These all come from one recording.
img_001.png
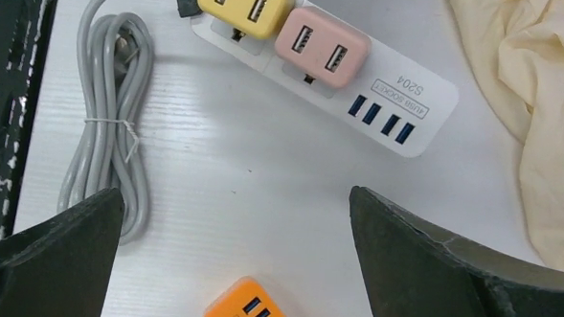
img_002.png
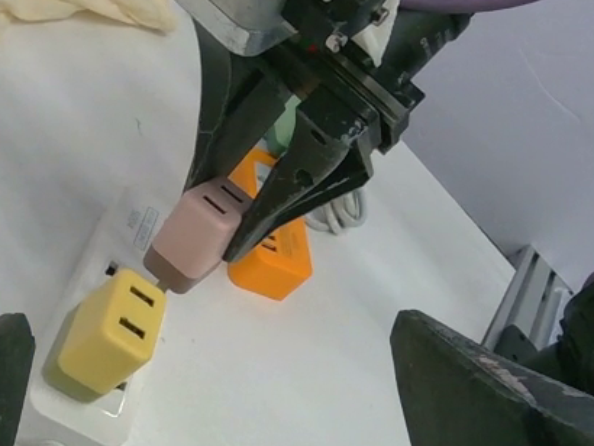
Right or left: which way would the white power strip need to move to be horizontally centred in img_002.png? right
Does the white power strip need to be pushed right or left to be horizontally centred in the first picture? left
